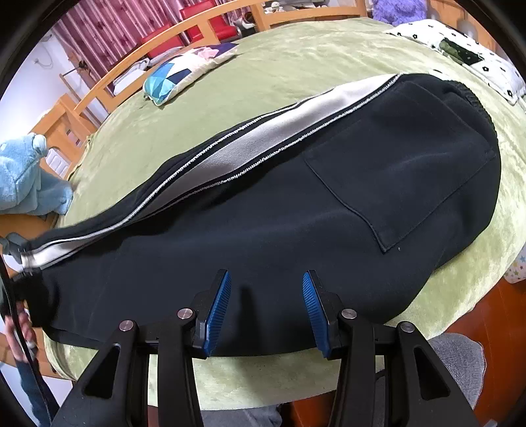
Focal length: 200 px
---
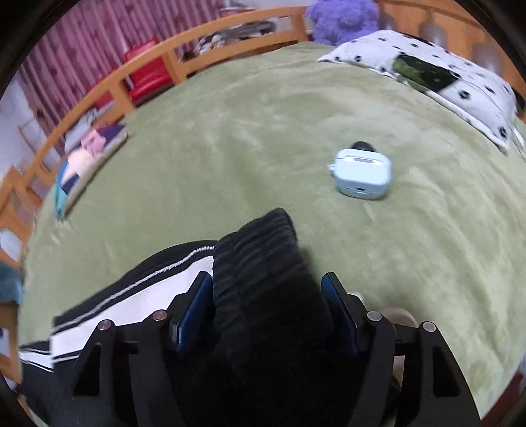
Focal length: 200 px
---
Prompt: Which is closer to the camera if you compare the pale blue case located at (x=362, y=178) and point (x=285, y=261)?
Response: point (x=285, y=261)

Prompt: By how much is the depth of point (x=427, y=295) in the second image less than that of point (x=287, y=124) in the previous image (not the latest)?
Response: 7.0 cm

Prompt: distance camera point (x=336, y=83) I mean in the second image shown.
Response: roughly 36.4 cm

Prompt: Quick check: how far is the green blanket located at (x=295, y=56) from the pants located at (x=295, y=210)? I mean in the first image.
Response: roughly 52.0 cm

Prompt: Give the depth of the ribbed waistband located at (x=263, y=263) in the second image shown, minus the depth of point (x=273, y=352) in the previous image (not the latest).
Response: -3.2 cm

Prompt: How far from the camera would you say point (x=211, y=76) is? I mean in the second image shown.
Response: roughly 62.4 cm

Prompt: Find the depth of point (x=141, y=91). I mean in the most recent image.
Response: roughly 112.9 cm

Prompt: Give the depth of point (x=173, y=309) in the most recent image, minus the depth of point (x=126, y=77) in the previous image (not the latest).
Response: -109.3 cm

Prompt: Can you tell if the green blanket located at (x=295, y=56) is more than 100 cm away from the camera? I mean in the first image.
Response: no

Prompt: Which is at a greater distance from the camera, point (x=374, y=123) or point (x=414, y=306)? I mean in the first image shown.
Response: point (x=374, y=123)

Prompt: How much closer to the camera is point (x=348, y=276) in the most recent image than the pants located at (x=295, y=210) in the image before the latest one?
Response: 2.7 cm

